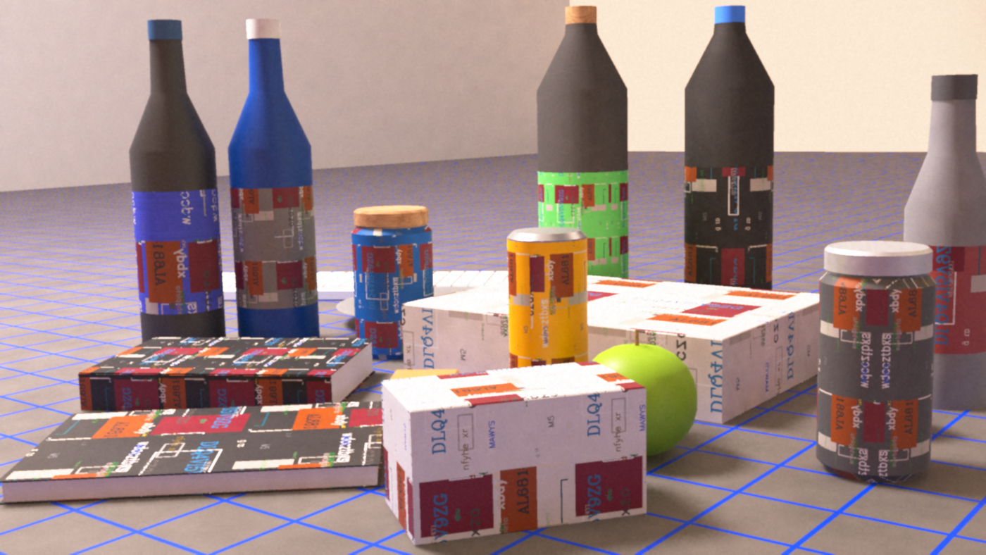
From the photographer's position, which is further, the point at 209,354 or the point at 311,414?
the point at 209,354

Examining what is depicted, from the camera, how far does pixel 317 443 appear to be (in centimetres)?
68.9

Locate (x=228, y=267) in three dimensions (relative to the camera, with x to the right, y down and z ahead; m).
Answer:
(-0.383, -0.014, 1.624)

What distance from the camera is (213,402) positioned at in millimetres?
821

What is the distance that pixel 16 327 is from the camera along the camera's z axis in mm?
1183

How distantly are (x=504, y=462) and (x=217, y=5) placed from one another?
3.995m

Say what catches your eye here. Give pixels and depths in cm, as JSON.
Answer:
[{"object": "bottle", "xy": [272, 202], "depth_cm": 101.1}, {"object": "can", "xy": [547, 296], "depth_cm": 72.6}]

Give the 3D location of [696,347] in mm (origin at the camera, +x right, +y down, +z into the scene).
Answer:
(138, 48, 763)

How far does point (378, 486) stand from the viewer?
0.647m

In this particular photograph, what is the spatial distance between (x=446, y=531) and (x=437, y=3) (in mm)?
4897

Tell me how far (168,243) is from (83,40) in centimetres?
312.9

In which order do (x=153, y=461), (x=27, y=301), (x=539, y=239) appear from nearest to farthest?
(x=153, y=461) → (x=539, y=239) → (x=27, y=301)

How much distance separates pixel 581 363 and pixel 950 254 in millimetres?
298

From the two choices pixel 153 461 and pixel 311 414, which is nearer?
pixel 153 461

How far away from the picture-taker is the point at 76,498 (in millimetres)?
636

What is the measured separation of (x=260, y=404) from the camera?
817 millimetres

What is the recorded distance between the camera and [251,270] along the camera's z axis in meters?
1.022

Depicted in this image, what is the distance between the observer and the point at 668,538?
1.838ft
